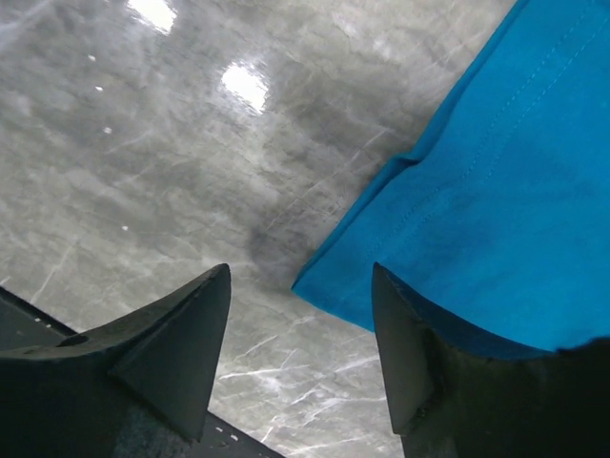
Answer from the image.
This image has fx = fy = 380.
Query: Looking at the image, is the teal cloth at pixel (488, 218) situated on the gripper's left or right?
a: left b: right
Result: b: right
